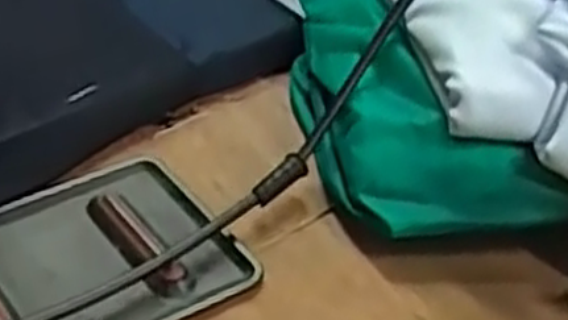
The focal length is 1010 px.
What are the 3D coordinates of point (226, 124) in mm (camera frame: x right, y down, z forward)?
(-44, -27, 768)

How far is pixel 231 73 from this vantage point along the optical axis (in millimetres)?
792

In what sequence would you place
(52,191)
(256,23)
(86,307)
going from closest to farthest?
(86,307), (52,191), (256,23)

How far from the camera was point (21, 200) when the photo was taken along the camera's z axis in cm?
66.3

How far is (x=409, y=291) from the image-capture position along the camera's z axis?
0.660m

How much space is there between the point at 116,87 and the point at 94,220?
11.8 cm

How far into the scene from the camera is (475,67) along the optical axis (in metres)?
0.670

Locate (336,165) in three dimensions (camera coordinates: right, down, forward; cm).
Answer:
(3.6, 0.4, 71.3)

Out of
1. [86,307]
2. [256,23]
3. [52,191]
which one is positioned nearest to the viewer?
[86,307]

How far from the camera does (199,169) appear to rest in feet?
2.400

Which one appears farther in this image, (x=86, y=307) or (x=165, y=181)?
(x=165, y=181)

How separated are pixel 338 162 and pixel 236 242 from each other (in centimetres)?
9.5

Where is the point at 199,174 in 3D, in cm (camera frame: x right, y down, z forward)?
(-6.1, 1.0, 72.9)

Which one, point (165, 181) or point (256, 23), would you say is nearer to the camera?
point (165, 181)

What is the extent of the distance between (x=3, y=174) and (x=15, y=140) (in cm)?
2.8

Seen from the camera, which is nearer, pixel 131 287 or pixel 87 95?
pixel 131 287

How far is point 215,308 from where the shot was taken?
0.621m

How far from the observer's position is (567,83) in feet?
2.191

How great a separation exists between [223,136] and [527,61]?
225 millimetres

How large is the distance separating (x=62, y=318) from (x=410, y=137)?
261 mm

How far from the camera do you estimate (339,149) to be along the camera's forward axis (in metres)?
0.706

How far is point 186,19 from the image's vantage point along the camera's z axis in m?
0.804

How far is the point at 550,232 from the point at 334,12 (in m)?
0.246
